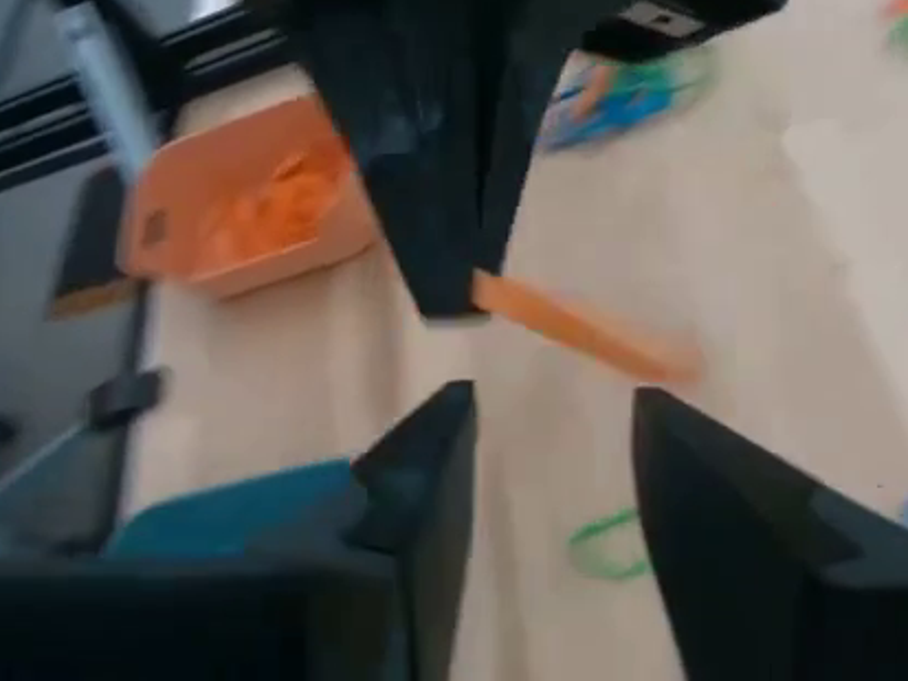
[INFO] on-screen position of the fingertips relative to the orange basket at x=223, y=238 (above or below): below
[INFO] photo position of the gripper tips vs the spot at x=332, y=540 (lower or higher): higher
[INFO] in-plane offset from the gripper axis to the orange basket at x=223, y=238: left: 19 centimetres and down: 8 centimetres
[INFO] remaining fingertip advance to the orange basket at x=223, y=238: 36 centimetres
